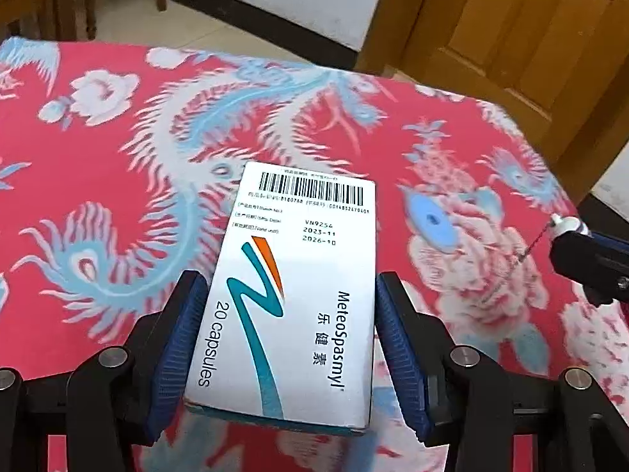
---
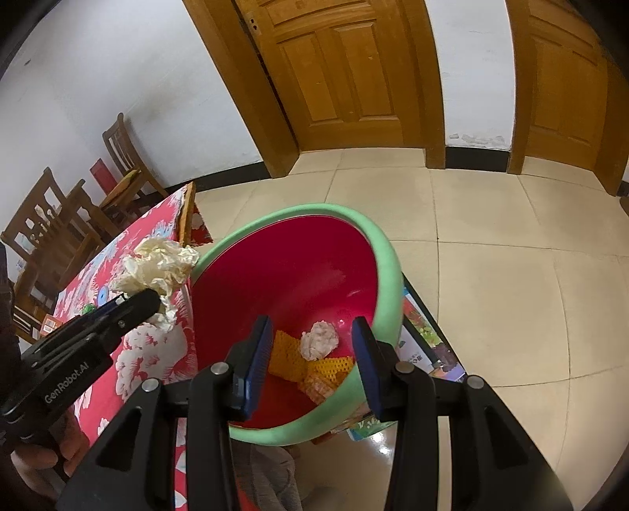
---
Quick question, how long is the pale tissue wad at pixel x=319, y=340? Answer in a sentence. I'd put the pale tissue wad at pixel x=319, y=340 at 2.8 inches.
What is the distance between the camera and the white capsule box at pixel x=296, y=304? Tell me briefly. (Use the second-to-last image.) Somewhere near 4.3 inches.
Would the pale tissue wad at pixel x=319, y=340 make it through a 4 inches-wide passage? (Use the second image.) yep
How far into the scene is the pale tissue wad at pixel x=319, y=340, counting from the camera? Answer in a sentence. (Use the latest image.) The pale tissue wad at pixel x=319, y=340 sits about 15.1 inches away.
